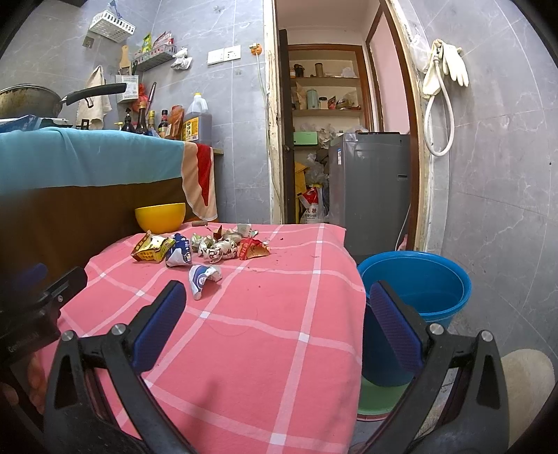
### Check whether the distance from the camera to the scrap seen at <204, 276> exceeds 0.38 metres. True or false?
false

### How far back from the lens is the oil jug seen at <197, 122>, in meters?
approximately 0.709 metres

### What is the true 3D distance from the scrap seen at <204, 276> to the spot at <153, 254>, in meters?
approximately 0.145 metres

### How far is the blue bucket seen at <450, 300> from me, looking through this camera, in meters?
approximately 0.334 metres

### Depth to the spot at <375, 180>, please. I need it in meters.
approximately 1.165 metres

